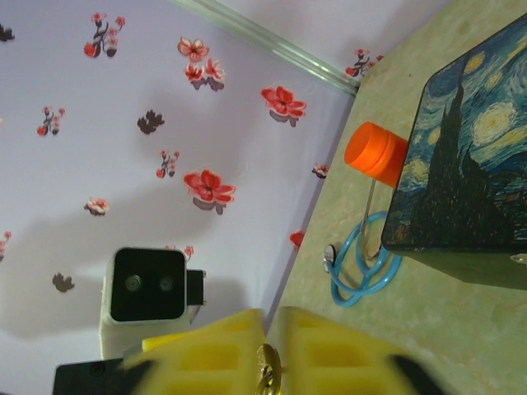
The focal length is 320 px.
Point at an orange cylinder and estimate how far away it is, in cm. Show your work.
Pixel: (375, 151)
Opposite edges: (366, 175), (388, 131)
Size in the image = sqrt((388 - 366)**2 + (175 - 131)**2) = 49 px
True size ~ 5.0 cm
Depth = focal length * true size / size in the image = 320 * 5.0 / 49 = 32.7 cm
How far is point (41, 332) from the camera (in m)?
0.612
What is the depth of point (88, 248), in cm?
64.7
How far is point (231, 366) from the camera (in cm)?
6.8
